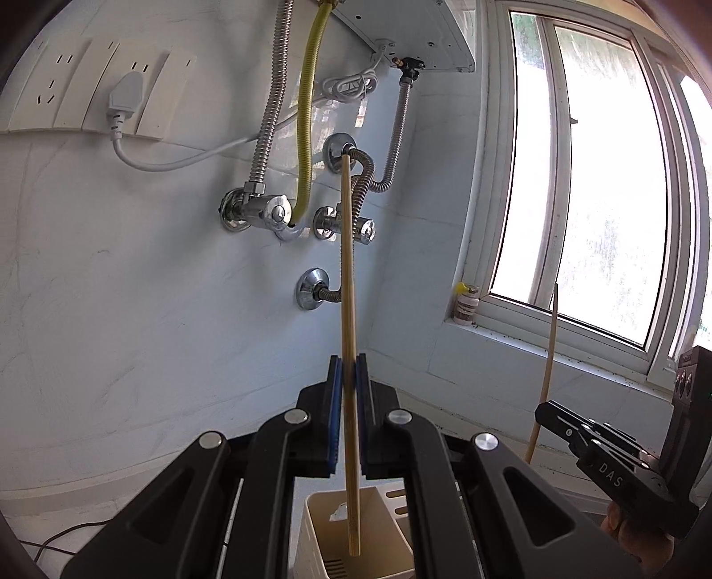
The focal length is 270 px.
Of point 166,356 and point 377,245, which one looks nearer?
point 166,356

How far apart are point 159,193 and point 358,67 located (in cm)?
32.9

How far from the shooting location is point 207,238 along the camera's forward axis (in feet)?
0.84

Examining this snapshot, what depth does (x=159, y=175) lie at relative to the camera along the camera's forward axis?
18.9 cm

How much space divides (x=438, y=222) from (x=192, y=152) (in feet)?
1.49

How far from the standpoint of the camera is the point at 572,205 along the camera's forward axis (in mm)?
442

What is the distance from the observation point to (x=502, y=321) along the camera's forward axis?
0.52 m

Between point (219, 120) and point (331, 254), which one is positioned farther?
point (331, 254)

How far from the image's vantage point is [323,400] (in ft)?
0.30

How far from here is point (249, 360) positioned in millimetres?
351

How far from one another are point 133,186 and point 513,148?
2.077 ft

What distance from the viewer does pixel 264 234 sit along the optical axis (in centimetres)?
31.6

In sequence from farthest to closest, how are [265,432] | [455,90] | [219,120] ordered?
[455,90], [219,120], [265,432]

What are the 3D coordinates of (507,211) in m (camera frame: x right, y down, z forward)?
(0.330, -0.185, 0.494)

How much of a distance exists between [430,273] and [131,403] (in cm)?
54.7

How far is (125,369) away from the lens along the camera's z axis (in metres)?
0.20

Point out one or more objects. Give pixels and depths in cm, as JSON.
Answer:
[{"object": "pale chopstick", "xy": [348, 311], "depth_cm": 13.4}]

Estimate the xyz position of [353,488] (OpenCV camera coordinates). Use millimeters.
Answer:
(1, 103, 123)
